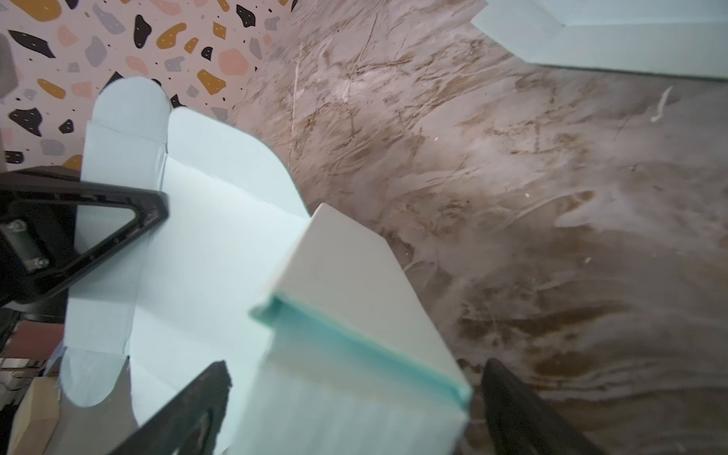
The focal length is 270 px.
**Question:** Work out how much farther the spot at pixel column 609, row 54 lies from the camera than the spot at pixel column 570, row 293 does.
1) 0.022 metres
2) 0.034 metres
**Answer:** 1)

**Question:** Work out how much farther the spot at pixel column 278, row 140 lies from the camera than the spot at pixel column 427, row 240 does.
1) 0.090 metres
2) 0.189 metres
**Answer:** 2)

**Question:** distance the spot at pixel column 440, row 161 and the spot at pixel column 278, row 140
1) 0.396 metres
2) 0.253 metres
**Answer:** 2)

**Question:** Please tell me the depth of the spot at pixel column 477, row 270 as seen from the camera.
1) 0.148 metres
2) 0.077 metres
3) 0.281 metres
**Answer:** 1)

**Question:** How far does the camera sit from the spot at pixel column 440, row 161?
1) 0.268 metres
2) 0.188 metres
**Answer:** 2)

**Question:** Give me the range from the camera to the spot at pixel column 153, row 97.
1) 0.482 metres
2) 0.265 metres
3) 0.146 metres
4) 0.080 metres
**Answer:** 3)

